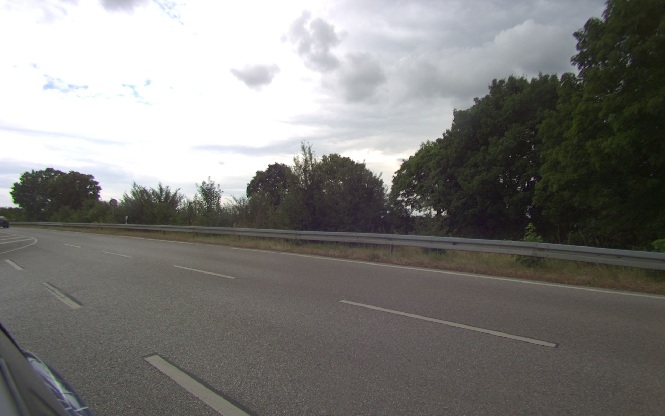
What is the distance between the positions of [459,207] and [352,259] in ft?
42.8

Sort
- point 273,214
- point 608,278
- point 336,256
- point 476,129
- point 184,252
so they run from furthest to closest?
point 476,129 > point 273,214 > point 184,252 > point 336,256 > point 608,278

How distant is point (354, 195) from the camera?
1394 centimetres

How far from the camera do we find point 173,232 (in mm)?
19816

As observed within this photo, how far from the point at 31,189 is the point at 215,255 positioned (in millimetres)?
66589

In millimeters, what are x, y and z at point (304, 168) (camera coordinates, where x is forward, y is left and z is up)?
(15508, 1002, 1667)

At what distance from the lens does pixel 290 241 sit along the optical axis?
50.0 feet

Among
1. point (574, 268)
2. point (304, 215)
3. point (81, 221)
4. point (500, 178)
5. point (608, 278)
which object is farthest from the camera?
point (81, 221)

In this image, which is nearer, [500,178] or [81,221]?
[500,178]

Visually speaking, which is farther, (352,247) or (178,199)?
(178,199)

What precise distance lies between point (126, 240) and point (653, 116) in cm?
2318

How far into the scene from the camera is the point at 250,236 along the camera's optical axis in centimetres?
1487

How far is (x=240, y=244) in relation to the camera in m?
14.8

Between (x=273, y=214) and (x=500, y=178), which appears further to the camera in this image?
(x=500, y=178)

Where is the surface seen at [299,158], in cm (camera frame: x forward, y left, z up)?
(1582, 129, 215)

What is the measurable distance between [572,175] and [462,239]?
5499 mm

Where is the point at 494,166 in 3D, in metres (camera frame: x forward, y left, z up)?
(22.81, -11.00, 2.57)

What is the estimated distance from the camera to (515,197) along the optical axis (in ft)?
59.2

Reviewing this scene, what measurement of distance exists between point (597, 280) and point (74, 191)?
6722 centimetres

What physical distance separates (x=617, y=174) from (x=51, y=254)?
2095 cm

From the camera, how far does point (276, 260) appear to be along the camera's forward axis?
10519 millimetres

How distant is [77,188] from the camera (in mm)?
59357

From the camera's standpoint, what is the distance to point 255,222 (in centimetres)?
1808
